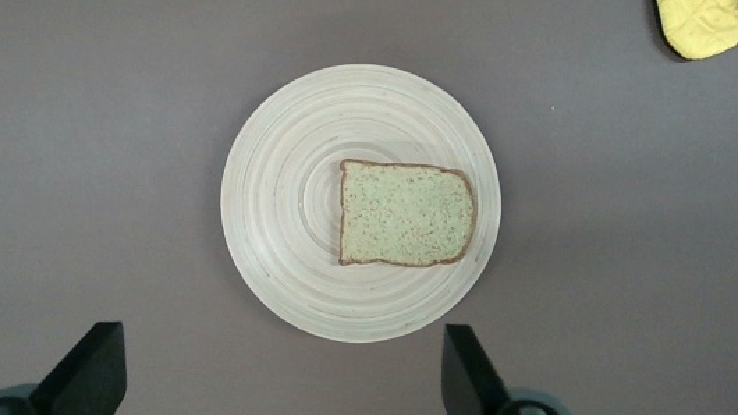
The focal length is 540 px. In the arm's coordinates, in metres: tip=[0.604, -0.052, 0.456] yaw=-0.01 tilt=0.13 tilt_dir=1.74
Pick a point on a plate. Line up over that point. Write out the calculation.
Plate: at (366, 112)
Spot straight below the gripper: (319, 221)
Error right in the image ~ 0.056 m
Error up in the image ~ 0.122 m
Image right, in the arm's axes = (cos(yaw), sin(yaw)) = (cos(-0.01), sin(-0.01)) = (1.000, -0.010)
Image up, in the arm's axes = (-sin(yaw), cos(yaw)) = (0.010, 1.000)
Move = error right * image right + error up * image up = 0.056 * (1.000, -0.010) + 0.122 * (0.010, 1.000) = (0.057, 0.121) m
Goal = tip + move = (0.604, -0.052) + (0.057, 0.121) = (0.661, 0.069) m
Distance to move = sqrt(0.057**2 + 0.121**2) = 0.134 m
Already lined up (within 0.02 m)? 0.134 >= 0.02, so no
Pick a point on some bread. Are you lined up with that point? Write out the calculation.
Bread: at (407, 215)
Spot straight below the gripper: (319, 221)
Error right in the image ~ 0.096 m
Error up in the image ~ 0.008 m
Image right, in the arm's axes = (cos(yaw), sin(yaw)) = (cos(-0.01), sin(-0.01)) = (1.000, -0.010)
Image up, in the arm's axes = (-sin(yaw), cos(yaw)) = (0.010, 1.000)
Move = error right * image right + error up * image up = 0.096 * (1.000, -0.010) + 0.008 * (0.010, 1.000) = (0.096, 0.007) m
Goal = tip + move = (0.604, -0.052) + (0.096, 0.007) = (0.700, -0.045) m
Distance to move = sqrt(0.096**2 + 0.007**2) = 0.096 m
Lined up (within 0.02 m)? 0.096 >= 0.02, so no
